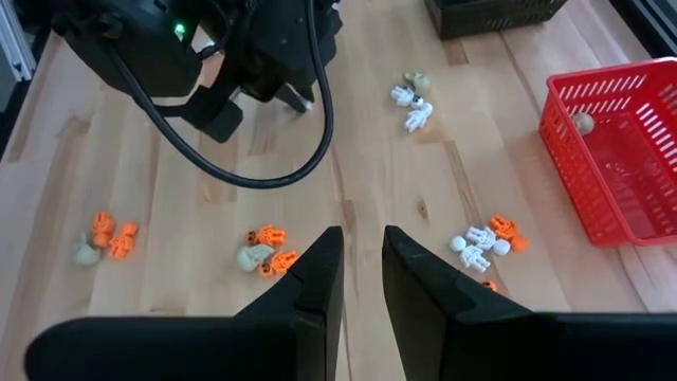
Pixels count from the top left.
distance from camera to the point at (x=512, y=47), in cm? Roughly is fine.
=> 39 cm
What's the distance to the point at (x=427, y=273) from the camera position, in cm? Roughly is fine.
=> 7 cm
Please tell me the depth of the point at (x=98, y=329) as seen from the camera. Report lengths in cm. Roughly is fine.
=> 3 cm
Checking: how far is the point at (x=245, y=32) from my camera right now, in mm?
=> 248 mm
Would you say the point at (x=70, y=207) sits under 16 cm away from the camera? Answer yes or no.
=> no
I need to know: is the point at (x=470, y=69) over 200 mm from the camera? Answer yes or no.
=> yes
